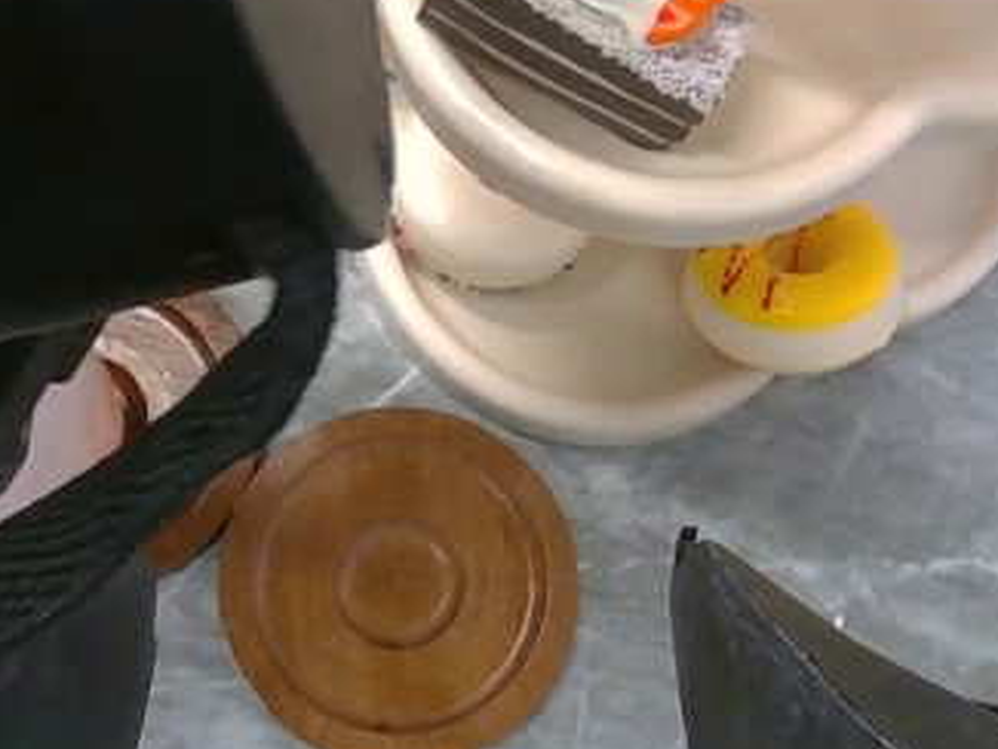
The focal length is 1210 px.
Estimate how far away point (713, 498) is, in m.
0.395
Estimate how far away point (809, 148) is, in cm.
27.6
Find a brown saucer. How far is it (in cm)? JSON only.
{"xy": [400, 575], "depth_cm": 37.0}
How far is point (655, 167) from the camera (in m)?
0.276
